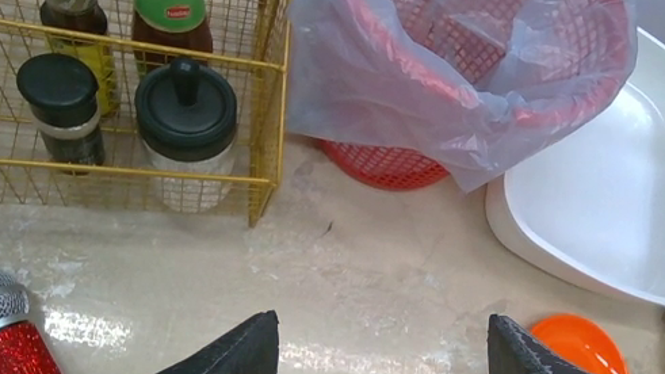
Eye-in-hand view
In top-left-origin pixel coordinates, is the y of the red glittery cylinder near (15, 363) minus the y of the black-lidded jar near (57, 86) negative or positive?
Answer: positive
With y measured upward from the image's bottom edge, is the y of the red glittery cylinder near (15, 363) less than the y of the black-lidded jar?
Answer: yes
